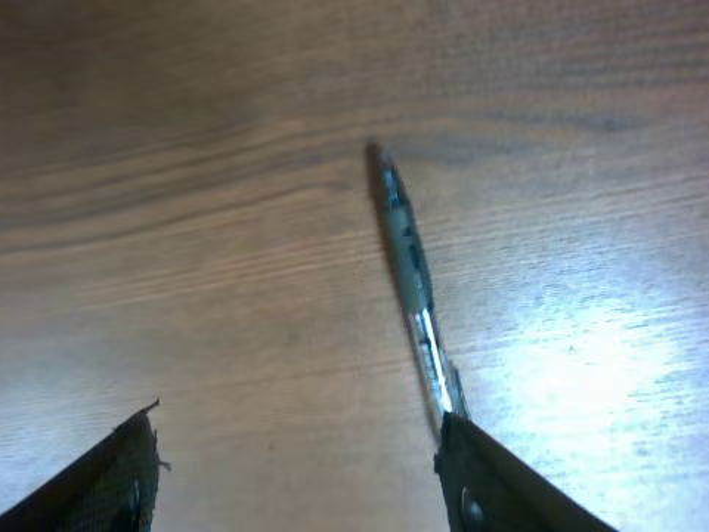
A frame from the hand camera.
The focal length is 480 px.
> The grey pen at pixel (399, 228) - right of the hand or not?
yep
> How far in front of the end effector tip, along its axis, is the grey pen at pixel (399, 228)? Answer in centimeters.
approx. 9.3 centimeters
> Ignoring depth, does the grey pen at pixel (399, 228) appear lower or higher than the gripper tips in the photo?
higher
